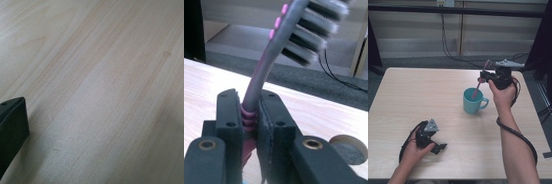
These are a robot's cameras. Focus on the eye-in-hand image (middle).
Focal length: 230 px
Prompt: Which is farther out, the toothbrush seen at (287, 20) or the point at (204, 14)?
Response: The point at (204, 14).

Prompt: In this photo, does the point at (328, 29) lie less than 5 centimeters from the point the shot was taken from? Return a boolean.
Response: False

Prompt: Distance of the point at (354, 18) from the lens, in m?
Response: Around 1.347 meters.

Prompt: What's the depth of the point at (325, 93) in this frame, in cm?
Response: Around 150.0 centimeters.

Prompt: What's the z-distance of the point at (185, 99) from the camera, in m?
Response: Around 0.408 meters.

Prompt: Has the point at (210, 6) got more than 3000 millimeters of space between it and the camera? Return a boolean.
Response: False

